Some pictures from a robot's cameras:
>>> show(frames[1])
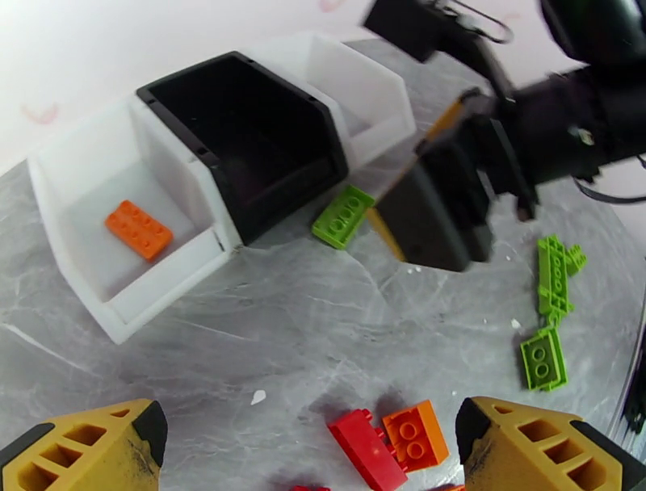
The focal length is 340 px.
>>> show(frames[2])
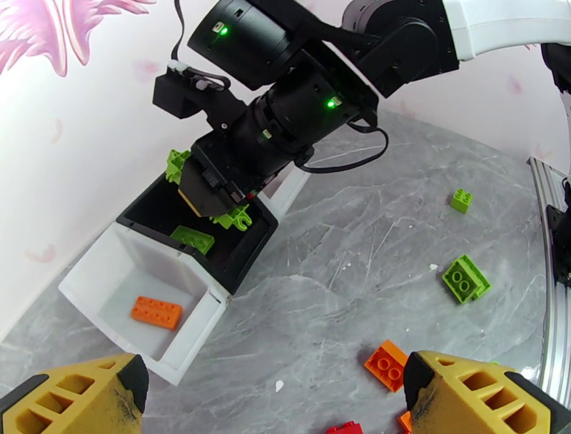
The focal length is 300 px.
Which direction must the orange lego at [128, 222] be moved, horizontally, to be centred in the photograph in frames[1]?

Right

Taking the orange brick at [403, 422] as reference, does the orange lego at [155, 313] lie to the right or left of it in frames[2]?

Left

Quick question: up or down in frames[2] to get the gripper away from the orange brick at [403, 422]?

Up

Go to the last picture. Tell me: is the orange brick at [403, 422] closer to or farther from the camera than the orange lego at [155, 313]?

Closer

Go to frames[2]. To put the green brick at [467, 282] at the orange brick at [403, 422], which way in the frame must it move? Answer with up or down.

Down

